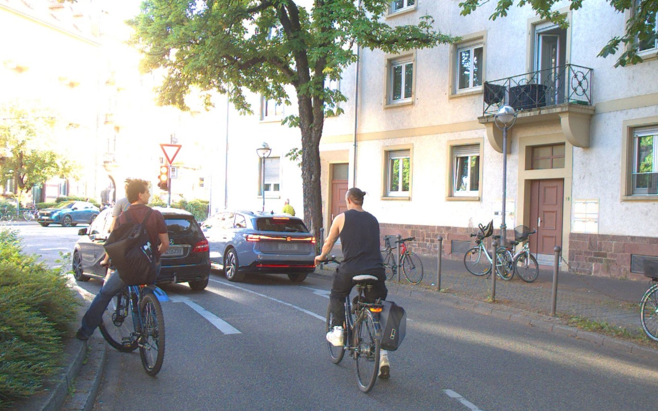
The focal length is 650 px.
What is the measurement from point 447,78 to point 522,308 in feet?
37.1

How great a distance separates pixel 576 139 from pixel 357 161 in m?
9.32

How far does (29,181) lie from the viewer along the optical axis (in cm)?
4874

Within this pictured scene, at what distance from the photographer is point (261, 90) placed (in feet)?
73.2

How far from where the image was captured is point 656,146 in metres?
14.5

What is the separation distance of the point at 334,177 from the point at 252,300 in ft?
48.6

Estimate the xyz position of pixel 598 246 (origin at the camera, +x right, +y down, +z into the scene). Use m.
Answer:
(6.54, 0.95, 15.62)

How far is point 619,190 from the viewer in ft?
49.9

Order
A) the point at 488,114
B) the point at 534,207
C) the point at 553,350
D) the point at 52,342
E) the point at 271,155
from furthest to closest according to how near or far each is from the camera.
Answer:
the point at 271,155 → the point at 488,114 → the point at 534,207 → the point at 553,350 → the point at 52,342

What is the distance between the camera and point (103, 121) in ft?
207

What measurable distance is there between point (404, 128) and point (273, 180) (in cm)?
717

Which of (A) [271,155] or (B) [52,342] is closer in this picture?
(B) [52,342]

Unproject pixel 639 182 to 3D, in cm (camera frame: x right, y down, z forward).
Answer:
(721, -51, 1497)

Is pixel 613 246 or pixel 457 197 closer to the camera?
pixel 613 246

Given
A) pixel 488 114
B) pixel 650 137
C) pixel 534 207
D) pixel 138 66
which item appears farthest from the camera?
pixel 138 66

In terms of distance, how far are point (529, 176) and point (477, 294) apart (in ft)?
21.4

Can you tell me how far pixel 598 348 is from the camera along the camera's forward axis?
7.92m

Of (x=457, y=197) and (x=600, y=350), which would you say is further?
(x=457, y=197)

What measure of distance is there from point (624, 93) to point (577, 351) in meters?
9.41

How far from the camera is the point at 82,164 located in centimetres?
5029

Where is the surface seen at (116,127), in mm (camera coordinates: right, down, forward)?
(-20901, -7349, 64387)

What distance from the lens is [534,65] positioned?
17.8 meters

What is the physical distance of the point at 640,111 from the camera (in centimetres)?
1469
